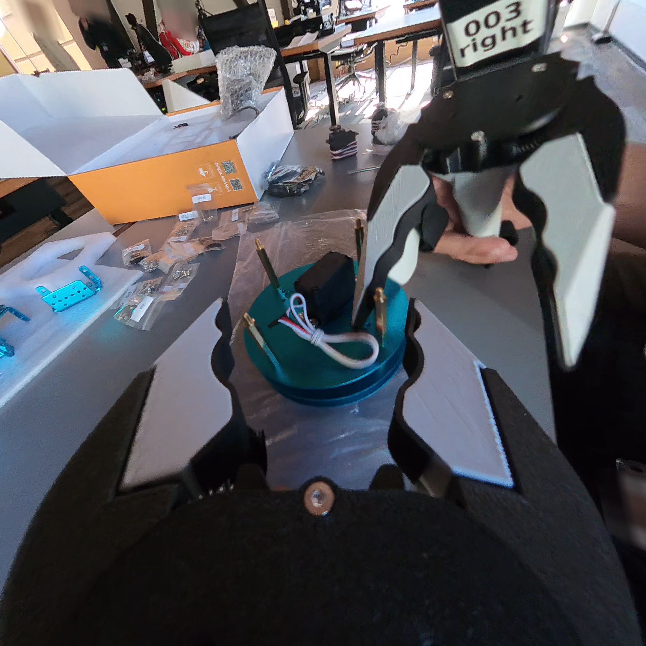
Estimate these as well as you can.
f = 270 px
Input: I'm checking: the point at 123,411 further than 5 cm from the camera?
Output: yes
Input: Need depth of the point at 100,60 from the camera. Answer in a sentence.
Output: The point at 100,60 appears at a camera distance of 437.4 cm.
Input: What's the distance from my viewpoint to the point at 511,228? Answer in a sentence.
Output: The point at 511,228 appears at a camera distance of 21.3 cm.
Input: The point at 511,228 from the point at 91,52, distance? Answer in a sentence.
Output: The Euclidean distance from the point at 511,228 to the point at 91,52 measures 704.6 cm.
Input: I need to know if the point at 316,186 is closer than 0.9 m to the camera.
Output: yes
